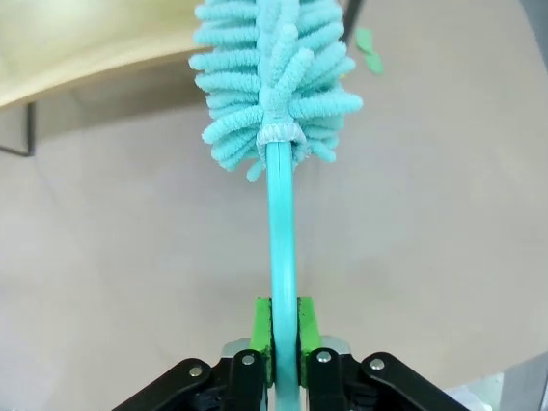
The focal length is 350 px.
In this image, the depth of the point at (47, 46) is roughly 24 cm.
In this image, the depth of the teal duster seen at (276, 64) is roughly 13 cm.
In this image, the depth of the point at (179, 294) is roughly 40 cm.
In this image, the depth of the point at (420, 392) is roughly 9 cm.
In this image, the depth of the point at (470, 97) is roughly 41 cm.
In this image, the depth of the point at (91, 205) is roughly 40 cm.
